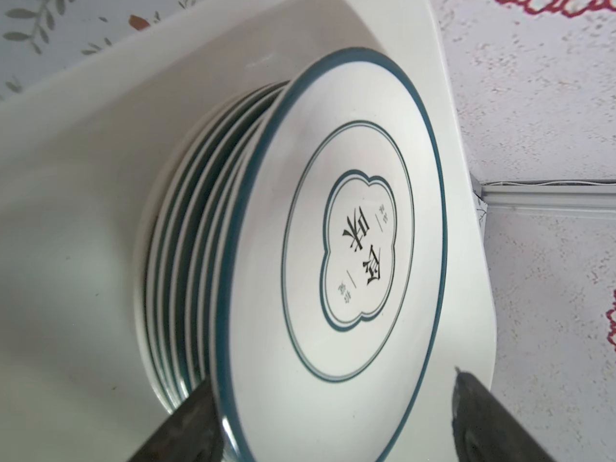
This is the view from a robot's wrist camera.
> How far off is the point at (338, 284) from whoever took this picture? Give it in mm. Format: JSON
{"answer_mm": 152}
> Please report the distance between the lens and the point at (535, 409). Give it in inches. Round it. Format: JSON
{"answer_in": 19}
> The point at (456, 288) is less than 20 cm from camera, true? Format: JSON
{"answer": false}
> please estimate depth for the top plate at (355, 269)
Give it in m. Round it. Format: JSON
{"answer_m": 0.16}
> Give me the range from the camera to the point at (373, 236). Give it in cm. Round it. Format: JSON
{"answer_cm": 17}
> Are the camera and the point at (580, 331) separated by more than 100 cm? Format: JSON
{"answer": false}
